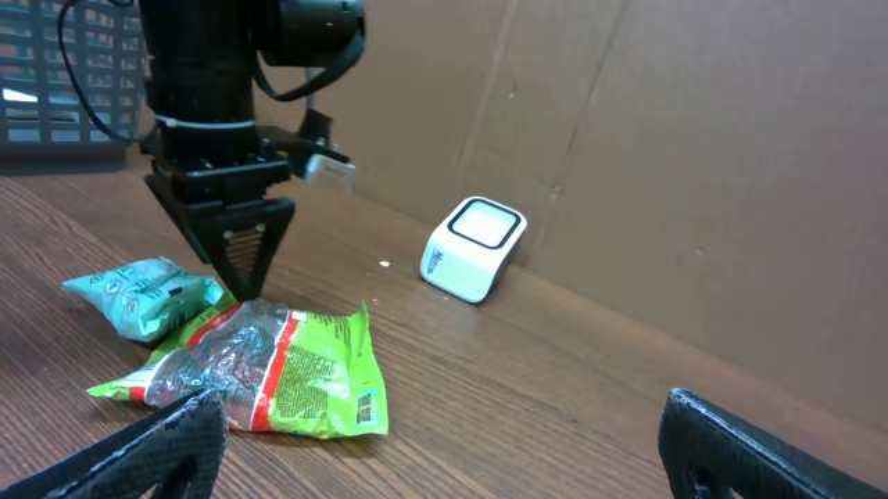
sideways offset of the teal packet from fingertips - Left by 20.9 cm
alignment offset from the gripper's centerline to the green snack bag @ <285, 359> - Left by 11.0 cm and down by 13.1 cm
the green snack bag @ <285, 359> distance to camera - 31.5 cm
